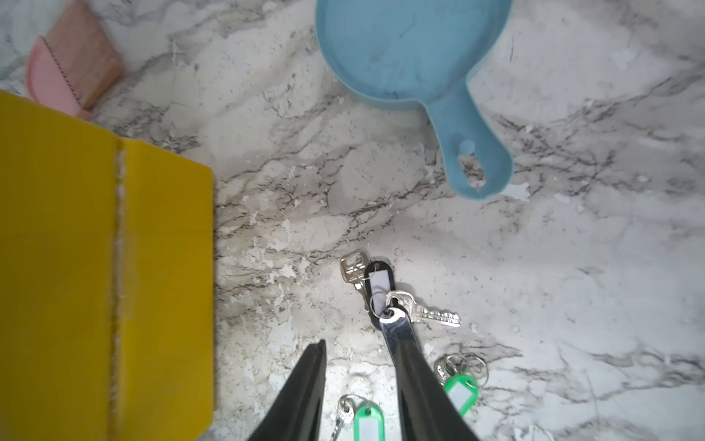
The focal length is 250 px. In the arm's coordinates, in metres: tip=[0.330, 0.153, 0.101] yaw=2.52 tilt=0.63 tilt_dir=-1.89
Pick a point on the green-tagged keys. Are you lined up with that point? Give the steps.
Green-tagged keys: pixel (368, 419)
Where the gripper would land if lowered vertically: (380, 309)
Error right in the picture: about -0.009 m
Error up in the picture: about -0.074 m
Picture right, in the arm's axes = (cos(yaw), sin(yaw)) = (cos(2.52), sin(2.52)) = (-0.813, 0.582)
Picture up, in the arm's axes = (-sin(yaw), cos(yaw)) = (-0.582, -0.813)
Move = error right * picture right + error up * picture up = -0.009 * (-0.813, 0.582) + (-0.074) * (-0.582, -0.813) = (0.050, 0.055) m
Goal = tip + move = (0.330, 0.153) + (0.050, 0.055) = (0.380, 0.208) m
Length of the move = sqrt(0.050^2 + 0.055^2) = 0.074 m
Lined up (within 0.02 m)? 0.074 >= 0.02, so no
